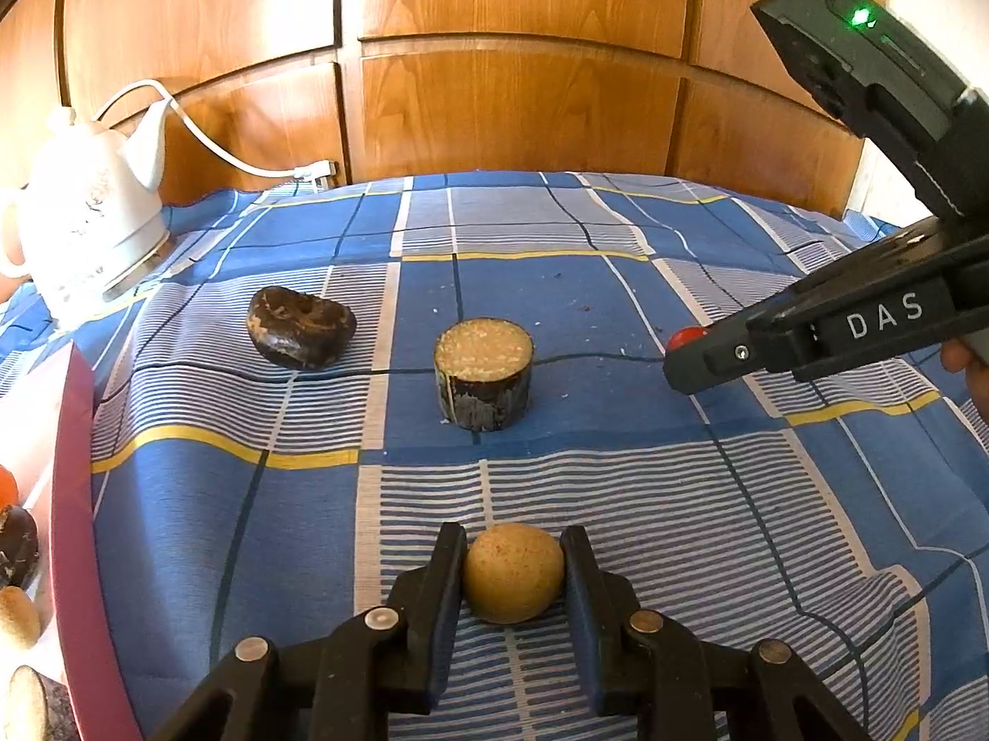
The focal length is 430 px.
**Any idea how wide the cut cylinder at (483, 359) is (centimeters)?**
Approximately 3.2 cm

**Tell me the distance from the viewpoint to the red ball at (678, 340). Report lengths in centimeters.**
Approximately 16.0 cm

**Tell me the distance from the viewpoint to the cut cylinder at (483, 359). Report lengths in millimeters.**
Approximately 146 mm

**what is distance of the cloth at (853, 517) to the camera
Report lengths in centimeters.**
Approximately 13.0 cm

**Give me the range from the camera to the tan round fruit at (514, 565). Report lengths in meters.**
Approximately 0.100 m

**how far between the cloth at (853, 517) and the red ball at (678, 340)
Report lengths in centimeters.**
Approximately 10.6 cm

